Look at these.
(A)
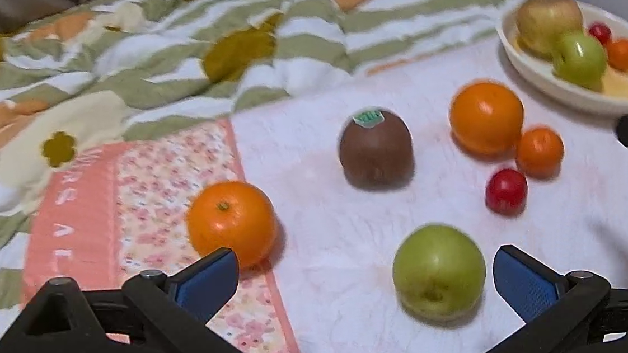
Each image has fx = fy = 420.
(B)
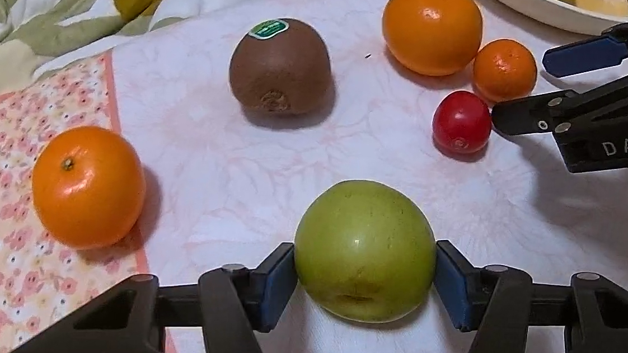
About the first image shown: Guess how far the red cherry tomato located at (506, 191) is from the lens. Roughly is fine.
11 inches.
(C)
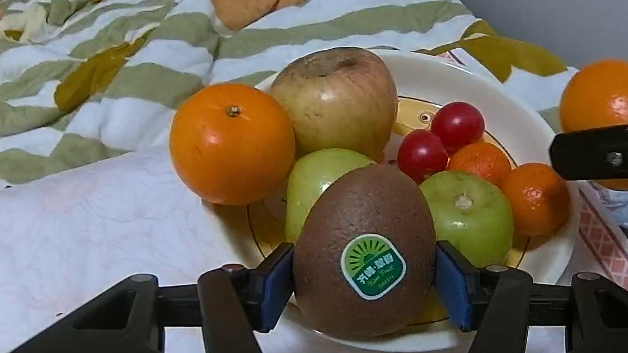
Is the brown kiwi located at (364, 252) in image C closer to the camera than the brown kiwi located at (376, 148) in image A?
Yes.
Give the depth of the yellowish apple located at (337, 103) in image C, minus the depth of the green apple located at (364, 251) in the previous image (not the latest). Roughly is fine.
3 inches.
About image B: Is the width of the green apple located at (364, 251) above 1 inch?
Yes.
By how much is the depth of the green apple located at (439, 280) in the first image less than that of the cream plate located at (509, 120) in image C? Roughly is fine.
2 inches.
